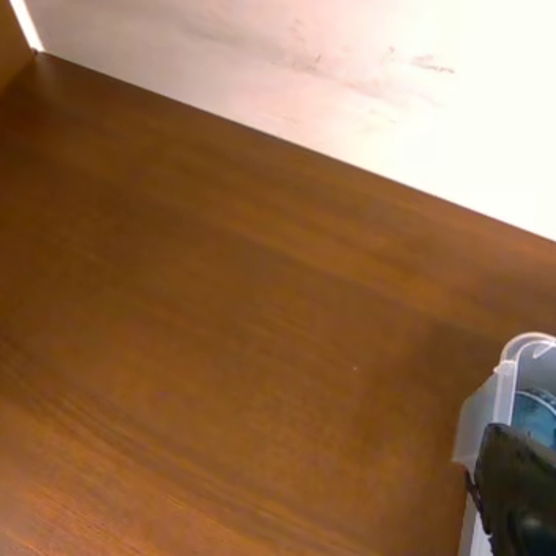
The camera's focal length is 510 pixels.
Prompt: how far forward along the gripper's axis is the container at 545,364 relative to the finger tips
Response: Close to 259 mm.

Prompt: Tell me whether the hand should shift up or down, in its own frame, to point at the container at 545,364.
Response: It's down.

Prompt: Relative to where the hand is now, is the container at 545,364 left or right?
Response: From what I can see, right.

